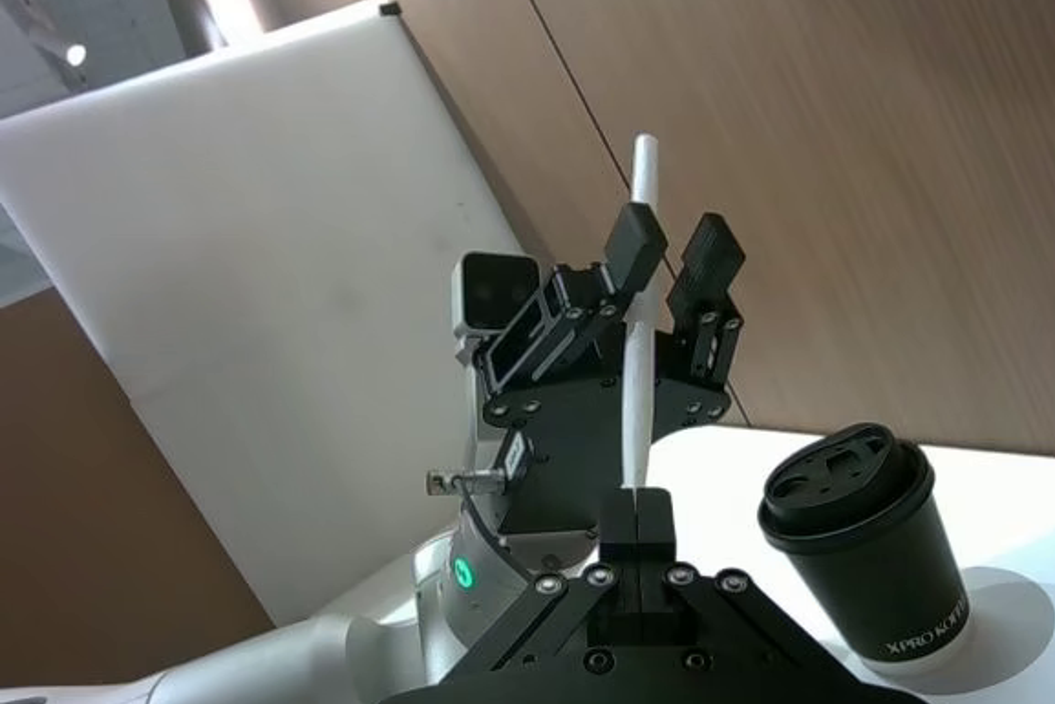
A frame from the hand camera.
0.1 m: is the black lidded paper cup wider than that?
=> No
